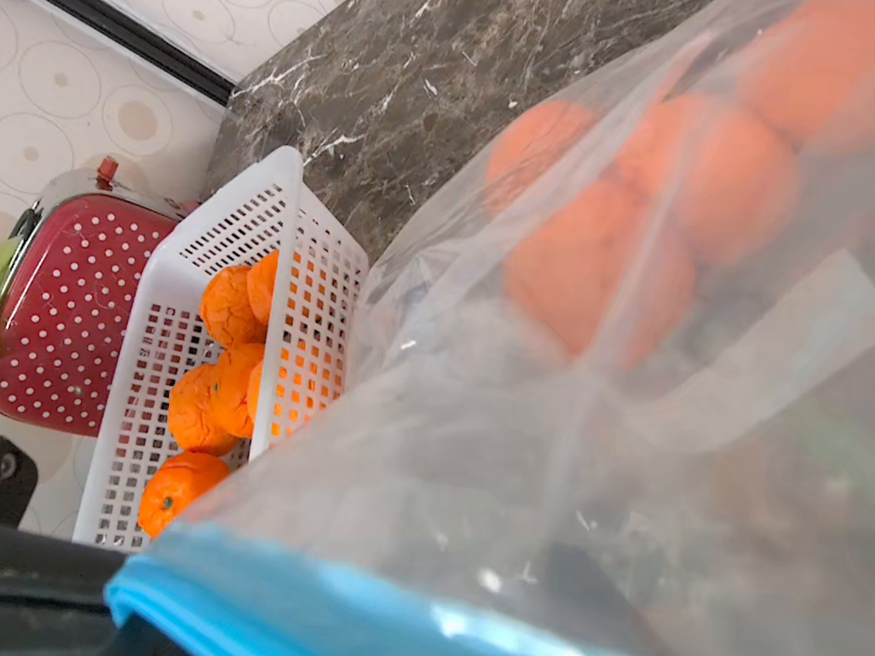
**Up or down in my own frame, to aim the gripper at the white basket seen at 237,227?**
down

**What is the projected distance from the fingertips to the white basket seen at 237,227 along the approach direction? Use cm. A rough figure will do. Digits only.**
38

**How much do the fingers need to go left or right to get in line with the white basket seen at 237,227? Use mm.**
left 125

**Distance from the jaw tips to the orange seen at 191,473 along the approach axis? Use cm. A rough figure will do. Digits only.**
26

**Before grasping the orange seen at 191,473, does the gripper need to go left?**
Yes.

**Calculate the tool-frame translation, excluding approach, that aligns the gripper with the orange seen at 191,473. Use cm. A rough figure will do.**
left 15, down 25

